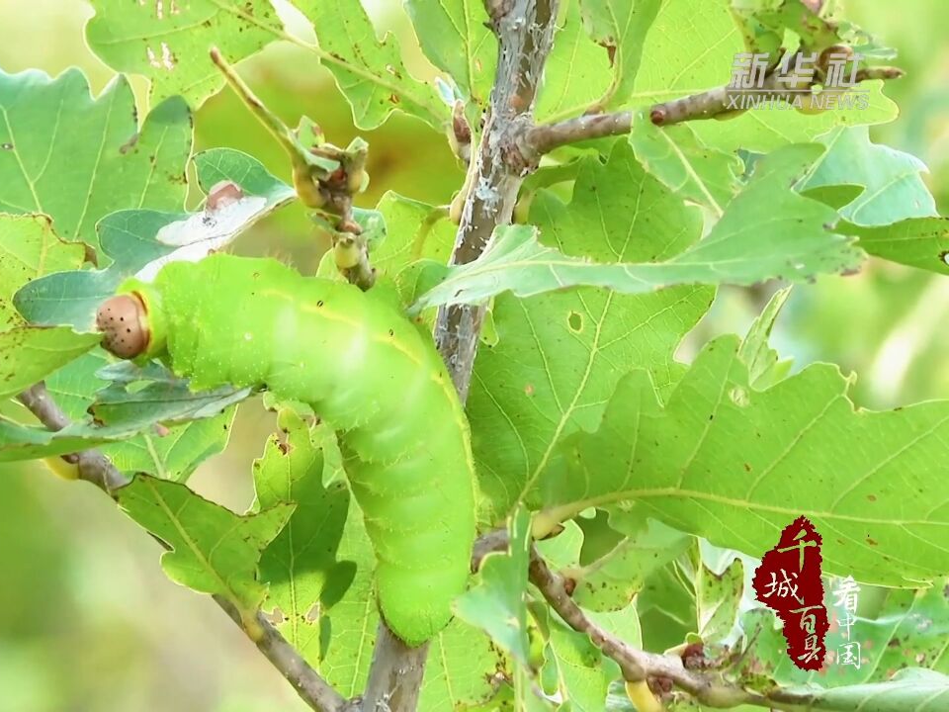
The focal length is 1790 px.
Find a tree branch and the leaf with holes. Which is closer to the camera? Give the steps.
Tree branch: pixel (665, 113), depth ≈ 23.6 cm
Leaf with holes: pixel (719, 257), depth ≈ 21.3 cm
Depths: 21.3 < 23.6
Closer to the camera: leaf with holes
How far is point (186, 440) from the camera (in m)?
0.292
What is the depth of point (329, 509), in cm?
27.0
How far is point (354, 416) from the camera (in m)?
0.238
